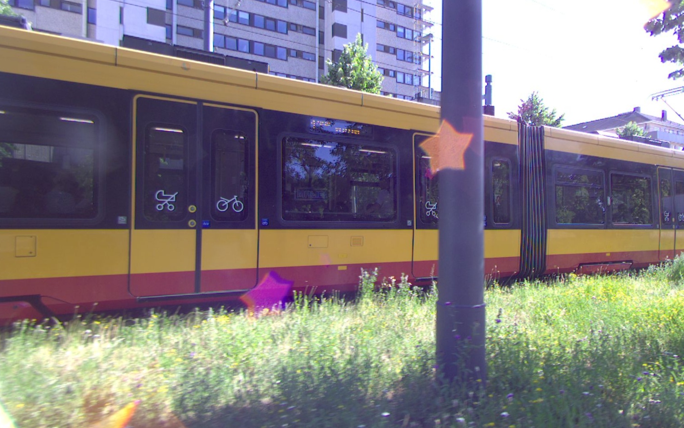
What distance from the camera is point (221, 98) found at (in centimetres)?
596

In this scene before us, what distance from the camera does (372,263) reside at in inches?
275

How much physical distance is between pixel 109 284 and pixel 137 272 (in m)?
0.31

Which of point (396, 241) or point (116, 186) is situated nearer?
point (116, 186)

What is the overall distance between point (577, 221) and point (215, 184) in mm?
7638

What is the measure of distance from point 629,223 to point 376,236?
23.7 ft

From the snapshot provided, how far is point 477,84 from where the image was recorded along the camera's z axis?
10.2ft

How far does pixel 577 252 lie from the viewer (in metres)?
9.33

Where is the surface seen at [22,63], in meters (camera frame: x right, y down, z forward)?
(-3.41, -1.56, 5.04)

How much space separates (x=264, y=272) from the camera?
6215 mm

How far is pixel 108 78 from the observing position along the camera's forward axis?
5426 millimetres

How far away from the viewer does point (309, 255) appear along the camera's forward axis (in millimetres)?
6477

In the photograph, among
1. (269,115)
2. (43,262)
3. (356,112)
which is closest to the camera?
(43,262)

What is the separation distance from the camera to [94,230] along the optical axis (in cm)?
530

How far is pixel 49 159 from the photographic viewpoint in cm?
537

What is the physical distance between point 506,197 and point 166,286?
20.3 feet

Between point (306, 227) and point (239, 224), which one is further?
point (306, 227)

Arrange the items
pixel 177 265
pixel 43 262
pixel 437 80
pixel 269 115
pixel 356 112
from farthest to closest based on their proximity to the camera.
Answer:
pixel 356 112 > pixel 269 115 > pixel 177 265 > pixel 43 262 > pixel 437 80

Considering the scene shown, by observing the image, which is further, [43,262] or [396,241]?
[396,241]

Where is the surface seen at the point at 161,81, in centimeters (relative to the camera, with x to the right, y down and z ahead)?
(-221, -158, 565)

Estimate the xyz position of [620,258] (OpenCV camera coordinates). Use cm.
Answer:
(667, 101, 1010)

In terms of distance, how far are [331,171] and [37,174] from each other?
367cm

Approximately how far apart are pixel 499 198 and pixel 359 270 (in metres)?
3.38
